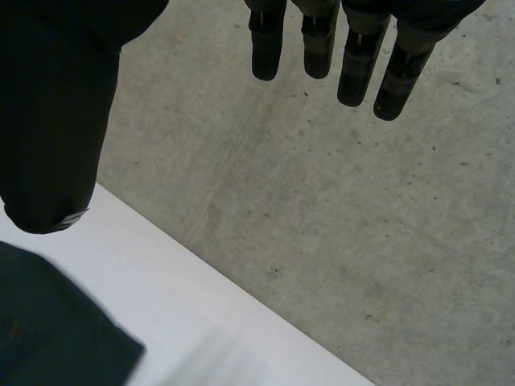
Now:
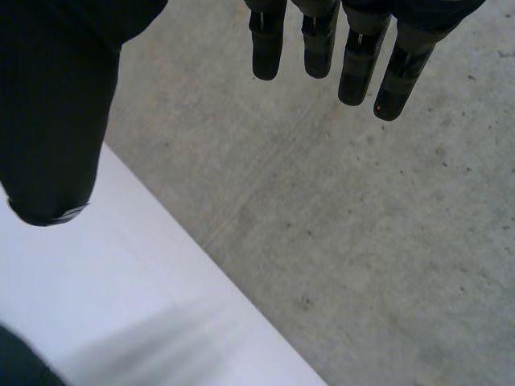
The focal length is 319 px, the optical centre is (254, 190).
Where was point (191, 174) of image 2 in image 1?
[162, 184]
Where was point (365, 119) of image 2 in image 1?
[295, 116]
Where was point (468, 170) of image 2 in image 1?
[377, 144]
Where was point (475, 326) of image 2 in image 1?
[400, 261]
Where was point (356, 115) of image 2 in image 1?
[287, 114]
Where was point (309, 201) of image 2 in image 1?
[262, 190]
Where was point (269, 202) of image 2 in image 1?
[230, 196]
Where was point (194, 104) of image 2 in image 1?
[153, 125]
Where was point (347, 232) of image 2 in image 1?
[296, 208]
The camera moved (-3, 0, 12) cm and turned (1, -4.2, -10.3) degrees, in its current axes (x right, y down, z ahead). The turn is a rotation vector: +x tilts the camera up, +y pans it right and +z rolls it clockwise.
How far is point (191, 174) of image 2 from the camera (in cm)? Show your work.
Match in image 1: (162, 184)
Lens distortion: small
With the camera's turn undone = (162, 184) rotated by (-1, 4.2, 10.3) degrees = (189, 176)
Disparity in x = 189 - 191 = -2 px, too small to triangulate
Depth: about 64.5 cm
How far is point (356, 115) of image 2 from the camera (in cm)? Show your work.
Match in image 1: (287, 114)
Lens distortion: small
With the camera's turn undone = (287, 114) rotated by (-1, 4.2, 10.3) degrees = (323, 128)
Disparity in x = 323 - 356 = -33 px
Pixels from centre = 323 - 254 = 69 px
Depth = (focal length * move right - pixels from centre * move ahead) / disparity = (319 * (-3) - 69 * 12) / (-33) = (-957 - 828) / (-33) = -1785 / (-33) = 54.1 cm
